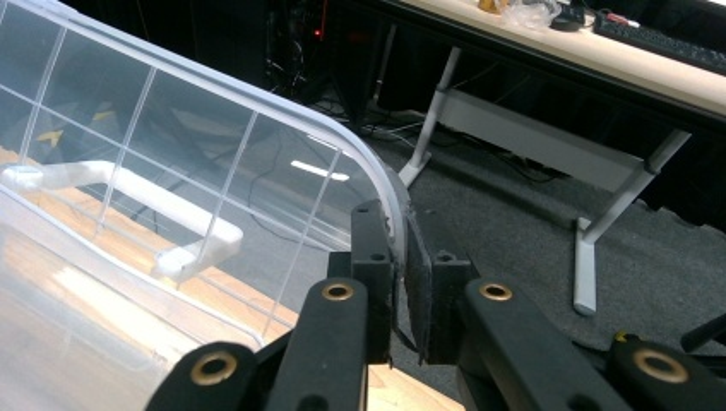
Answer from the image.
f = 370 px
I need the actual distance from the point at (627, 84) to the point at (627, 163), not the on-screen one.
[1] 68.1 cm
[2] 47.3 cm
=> [1]
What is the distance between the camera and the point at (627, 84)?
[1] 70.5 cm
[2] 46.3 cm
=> [1]
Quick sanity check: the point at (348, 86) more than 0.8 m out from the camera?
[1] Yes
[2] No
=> [1]
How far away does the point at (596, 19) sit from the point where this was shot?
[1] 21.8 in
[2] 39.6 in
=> [2]
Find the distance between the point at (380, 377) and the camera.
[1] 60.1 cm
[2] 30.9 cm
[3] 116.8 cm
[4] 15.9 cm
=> [2]
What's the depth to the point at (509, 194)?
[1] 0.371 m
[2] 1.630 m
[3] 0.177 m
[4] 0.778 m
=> [2]
